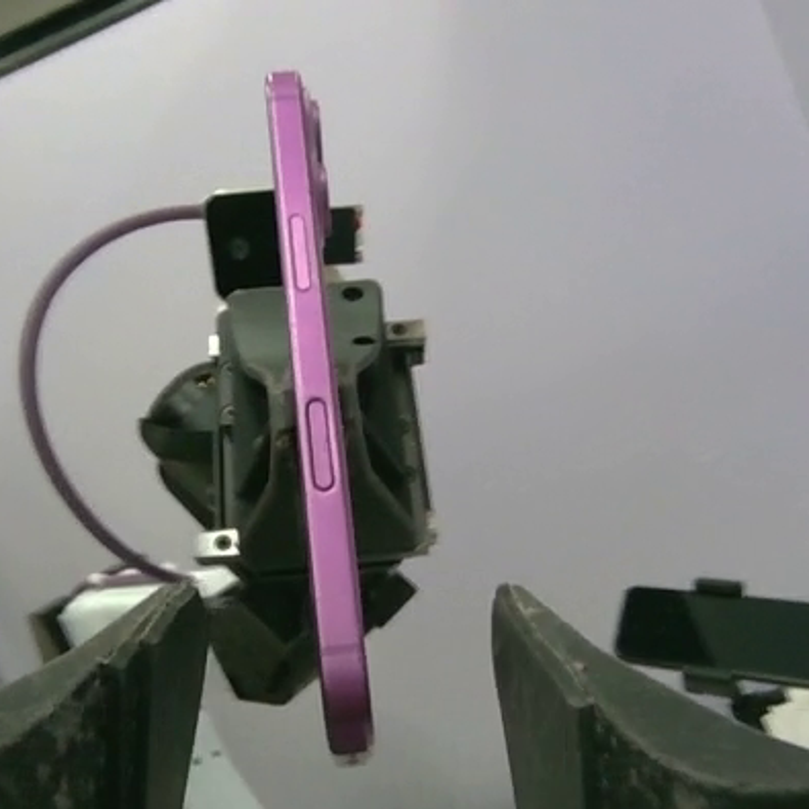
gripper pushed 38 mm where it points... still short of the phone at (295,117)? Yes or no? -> Yes.
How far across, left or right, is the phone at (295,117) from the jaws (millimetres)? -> Just about 10 mm left.
